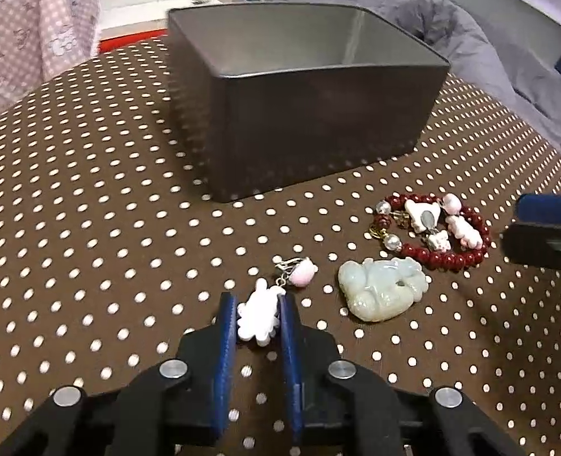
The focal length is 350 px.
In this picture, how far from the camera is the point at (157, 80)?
Approx. 9.2 inches

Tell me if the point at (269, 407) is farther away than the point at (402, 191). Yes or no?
No

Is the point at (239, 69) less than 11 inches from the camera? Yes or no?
Yes

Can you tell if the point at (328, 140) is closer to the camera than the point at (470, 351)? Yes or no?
No

